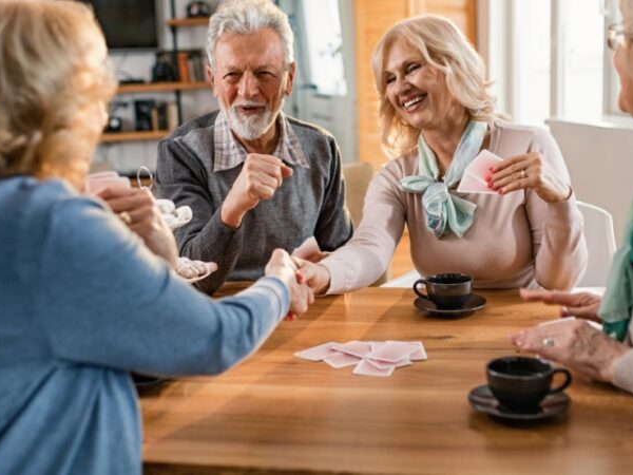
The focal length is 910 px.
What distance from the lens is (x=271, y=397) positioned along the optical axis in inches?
59.9

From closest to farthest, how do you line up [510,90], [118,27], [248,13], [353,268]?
[353,268]
[248,13]
[510,90]
[118,27]

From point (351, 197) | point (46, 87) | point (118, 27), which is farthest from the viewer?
point (118, 27)

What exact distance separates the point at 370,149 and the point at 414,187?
3.71 m

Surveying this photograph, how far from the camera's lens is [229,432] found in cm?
138

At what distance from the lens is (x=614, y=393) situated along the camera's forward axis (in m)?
1.46

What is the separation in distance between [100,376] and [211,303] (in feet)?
0.57

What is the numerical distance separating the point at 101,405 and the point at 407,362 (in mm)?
632

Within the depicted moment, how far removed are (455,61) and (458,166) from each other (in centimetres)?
29

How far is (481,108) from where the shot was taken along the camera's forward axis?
2.45m

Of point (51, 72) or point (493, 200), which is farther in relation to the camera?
point (493, 200)

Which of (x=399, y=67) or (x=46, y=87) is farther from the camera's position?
(x=399, y=67)

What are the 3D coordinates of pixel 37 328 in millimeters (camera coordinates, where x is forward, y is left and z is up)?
(1116, 339, -111)

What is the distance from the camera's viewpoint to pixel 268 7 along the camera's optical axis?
2656 mm

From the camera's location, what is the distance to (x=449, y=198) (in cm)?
235

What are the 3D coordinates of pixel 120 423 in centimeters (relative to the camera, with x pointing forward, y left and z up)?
(121, 26, -25)

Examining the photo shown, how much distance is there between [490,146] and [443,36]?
12.6 inches

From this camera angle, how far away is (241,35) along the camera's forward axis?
263 cm

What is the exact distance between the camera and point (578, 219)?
2240 mm

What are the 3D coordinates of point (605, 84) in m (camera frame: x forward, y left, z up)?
(4.43, -1.40, 0.74)

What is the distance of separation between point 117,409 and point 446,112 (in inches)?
58.3

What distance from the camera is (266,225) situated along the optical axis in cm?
267

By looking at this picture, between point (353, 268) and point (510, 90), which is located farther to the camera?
point (510, 90)
